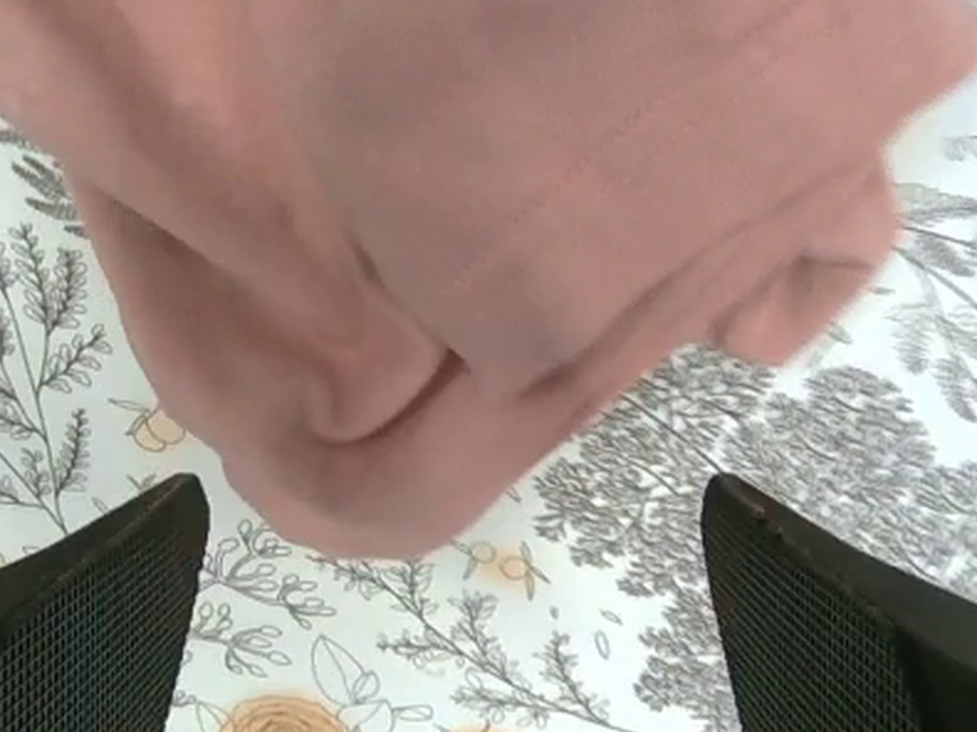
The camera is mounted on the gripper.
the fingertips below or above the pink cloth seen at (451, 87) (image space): below
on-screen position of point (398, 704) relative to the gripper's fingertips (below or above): below
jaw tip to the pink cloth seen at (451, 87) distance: 61 millimetres
